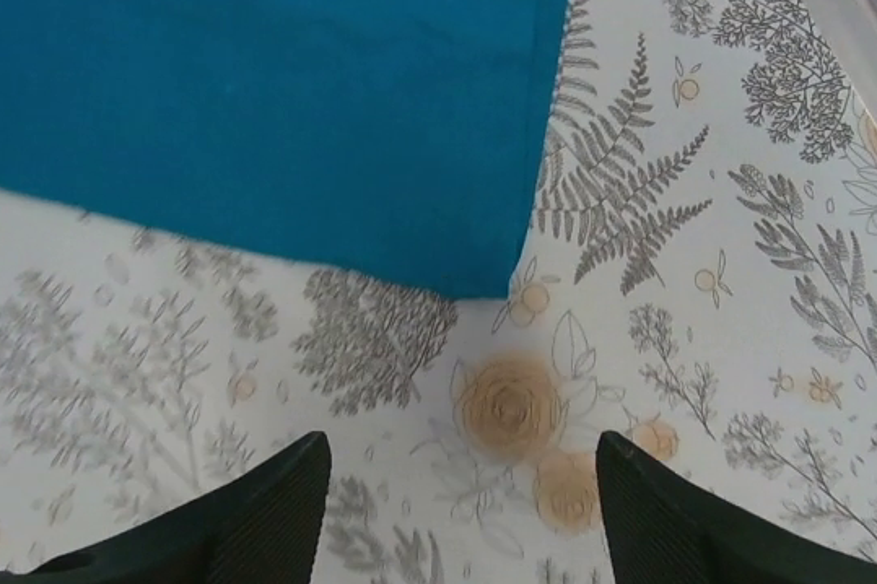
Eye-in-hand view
The teal-blue cloth located at <345, 116> left of the gripper? (yes/no)
yes
